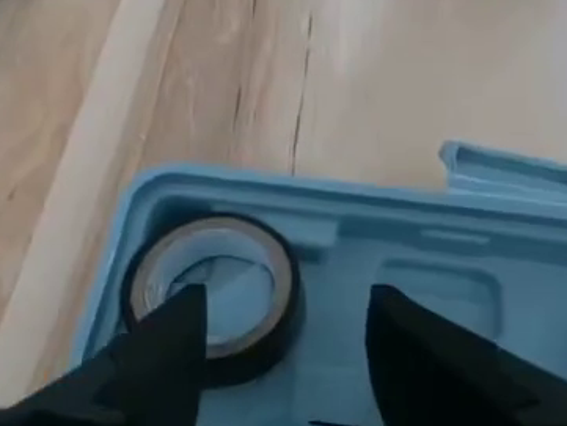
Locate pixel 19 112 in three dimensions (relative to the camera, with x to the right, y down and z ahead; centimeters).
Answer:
(-9.9, -3.8, 18.1)

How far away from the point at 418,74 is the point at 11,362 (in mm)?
166

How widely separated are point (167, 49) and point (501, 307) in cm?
14.7

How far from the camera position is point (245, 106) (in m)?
0.18

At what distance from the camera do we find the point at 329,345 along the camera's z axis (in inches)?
5.32

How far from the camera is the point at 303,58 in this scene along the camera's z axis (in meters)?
0.19

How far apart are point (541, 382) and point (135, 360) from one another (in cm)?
5.3

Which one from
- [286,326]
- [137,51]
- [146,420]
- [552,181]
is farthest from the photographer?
[137,51]

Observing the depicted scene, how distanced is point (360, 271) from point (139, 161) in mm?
83

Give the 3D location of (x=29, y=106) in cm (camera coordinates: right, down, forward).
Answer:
(-9.6, -4.0, 18.3)

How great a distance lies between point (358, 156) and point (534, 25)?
0.302 feet

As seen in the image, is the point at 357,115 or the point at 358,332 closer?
the point at 358,332

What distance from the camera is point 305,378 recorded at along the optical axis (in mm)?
130

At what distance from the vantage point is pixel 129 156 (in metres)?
0.17

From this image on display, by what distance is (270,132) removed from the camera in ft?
0.58

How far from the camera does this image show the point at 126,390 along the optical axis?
60mm

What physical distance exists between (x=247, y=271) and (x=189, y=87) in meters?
0.09

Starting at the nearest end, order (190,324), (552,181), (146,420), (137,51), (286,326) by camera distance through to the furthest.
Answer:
(146,420) → (190,324) → (286,326) → (552,181) → (137,51)

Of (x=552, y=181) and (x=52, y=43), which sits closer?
(x=552, y=181)

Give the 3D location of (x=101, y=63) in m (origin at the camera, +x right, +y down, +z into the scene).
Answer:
(-0.071, -0.058, 0.193)

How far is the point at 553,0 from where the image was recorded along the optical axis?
0.686ft

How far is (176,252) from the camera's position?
0.432 ft
